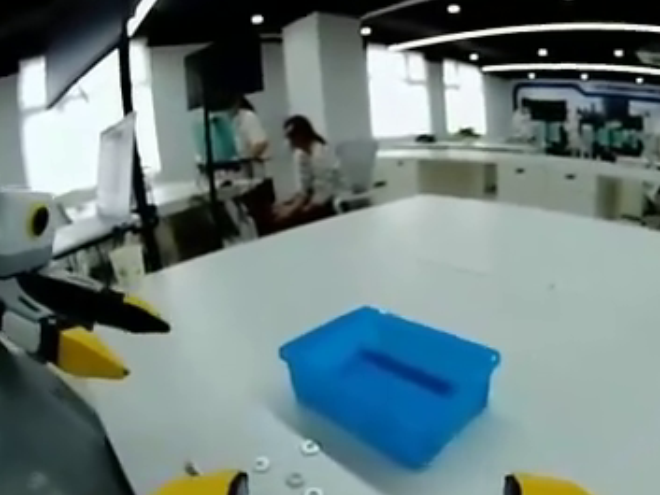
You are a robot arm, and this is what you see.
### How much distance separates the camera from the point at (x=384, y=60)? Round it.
Looks like 5.4 meters.

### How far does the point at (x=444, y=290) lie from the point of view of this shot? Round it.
I'd estimate 0.6 meters.

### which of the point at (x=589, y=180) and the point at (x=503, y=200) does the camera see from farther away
The point at (x=503, y=200) is further.

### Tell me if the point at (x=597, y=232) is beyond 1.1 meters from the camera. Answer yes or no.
no

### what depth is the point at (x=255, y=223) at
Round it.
Maybe 2.8 meters.

